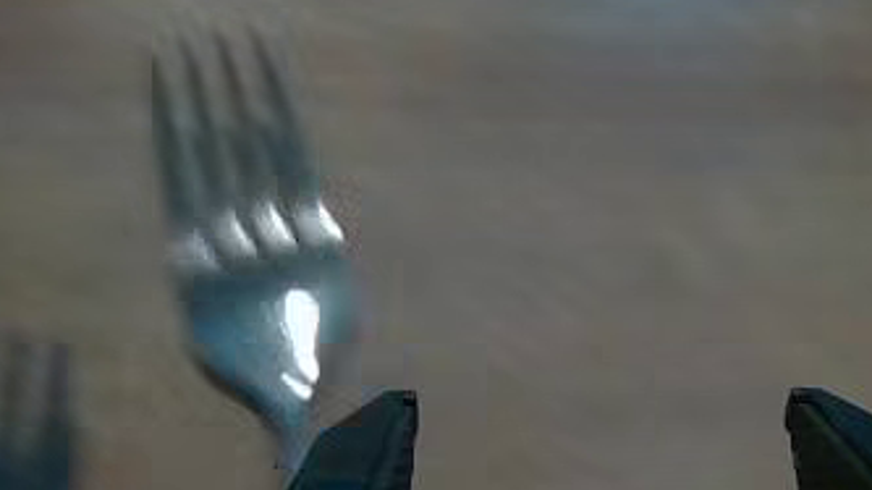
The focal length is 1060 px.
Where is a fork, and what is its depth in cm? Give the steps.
Position in the image: (247, 252)
Edges: (172, 267), (340, 230)
Span in the image = √((340 − 172)² + (267 − 230)²) = 172 px
Physical span ≈ 2.3 cm
Distance = focal length × physical span / span in the image = 1060 × 2.3 / 172 = 14.2 cm
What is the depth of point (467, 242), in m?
0.14
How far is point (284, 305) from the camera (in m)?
0.14
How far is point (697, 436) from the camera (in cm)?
12.8
